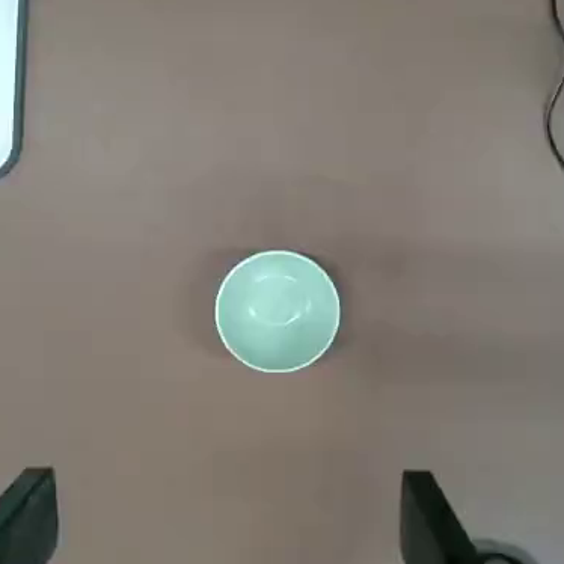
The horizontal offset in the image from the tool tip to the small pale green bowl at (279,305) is 1.7 cm to the right.
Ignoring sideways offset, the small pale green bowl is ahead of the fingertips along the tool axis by 44.7 cm.
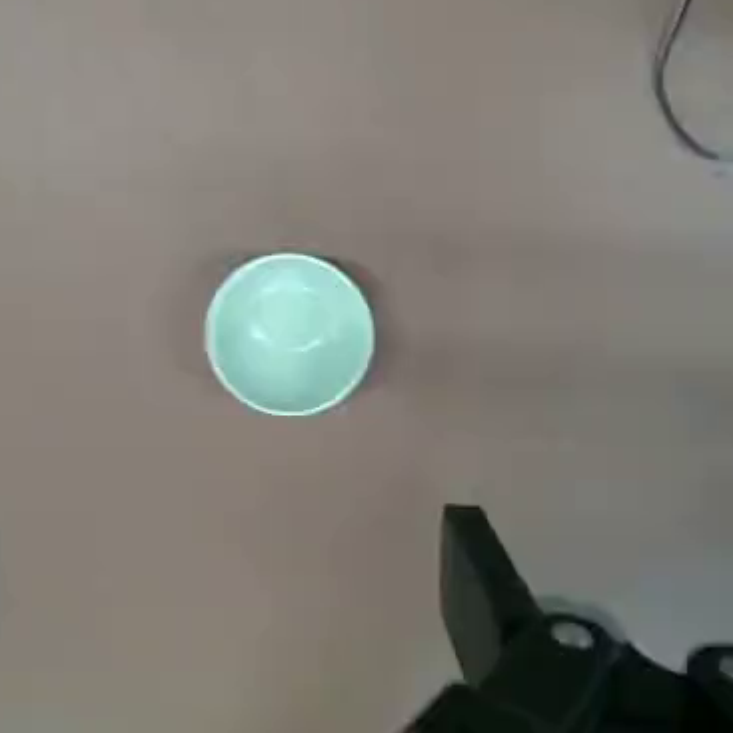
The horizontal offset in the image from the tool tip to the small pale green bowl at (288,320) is 2.4 cm to the right.
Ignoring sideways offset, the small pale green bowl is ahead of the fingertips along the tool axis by 44.4 cm.
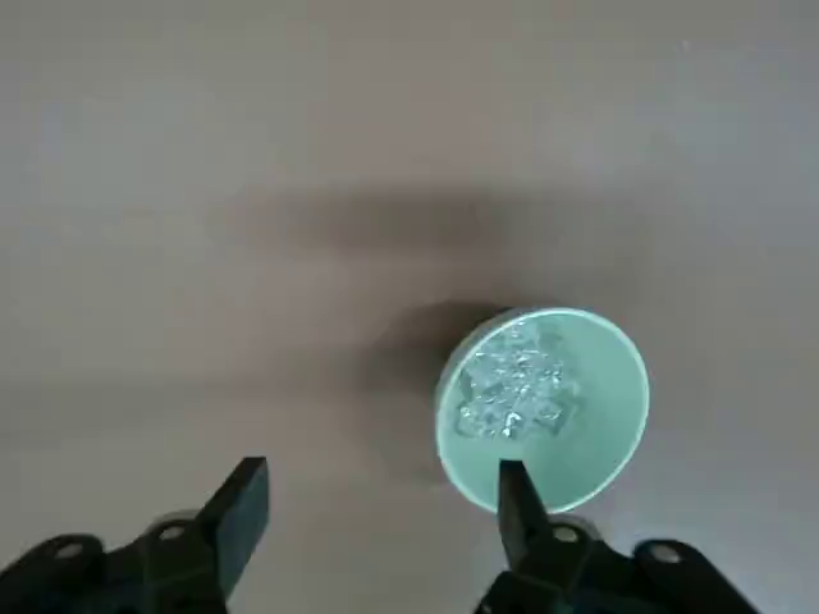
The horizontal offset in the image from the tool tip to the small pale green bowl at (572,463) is 9.3 cm to the right.
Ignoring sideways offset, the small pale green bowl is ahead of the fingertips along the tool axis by 10.9 cm.
